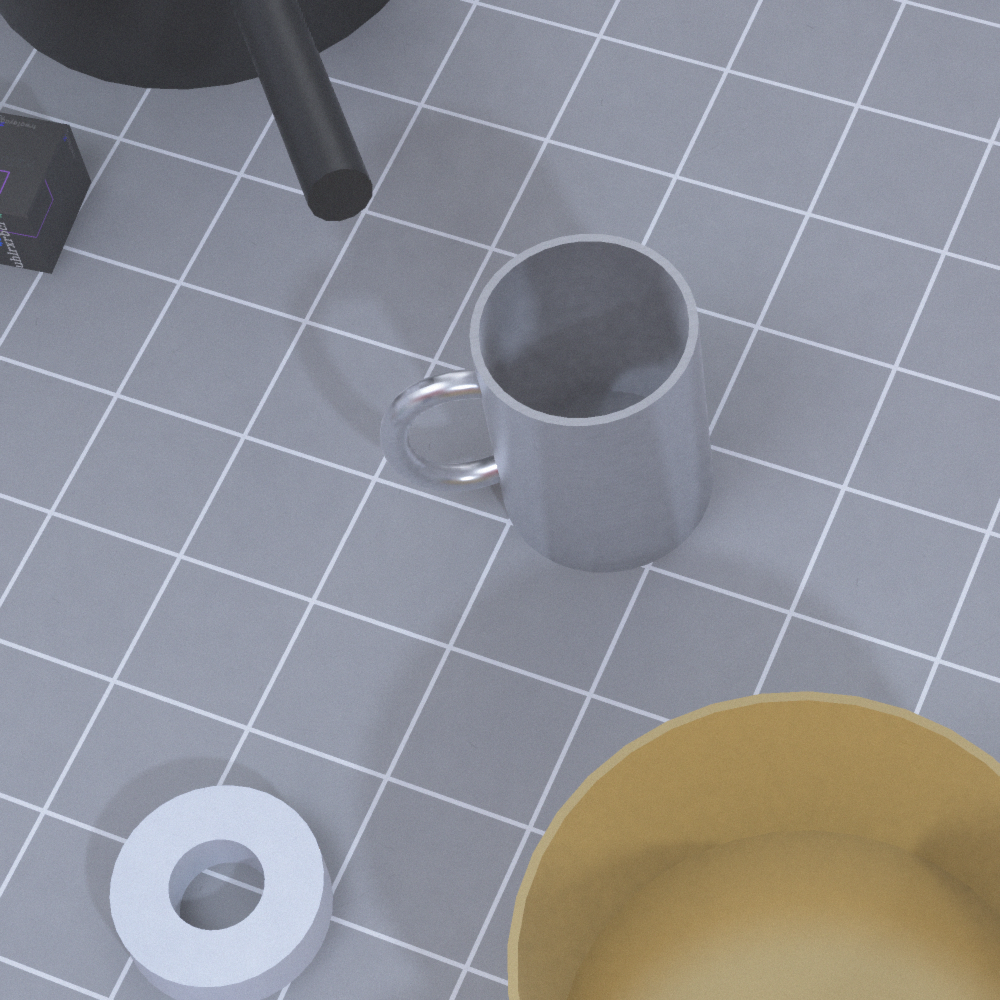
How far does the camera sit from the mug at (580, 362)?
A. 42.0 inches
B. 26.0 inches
A
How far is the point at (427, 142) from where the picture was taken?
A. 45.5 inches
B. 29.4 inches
A
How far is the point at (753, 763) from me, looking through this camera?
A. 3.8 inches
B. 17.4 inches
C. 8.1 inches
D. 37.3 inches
D
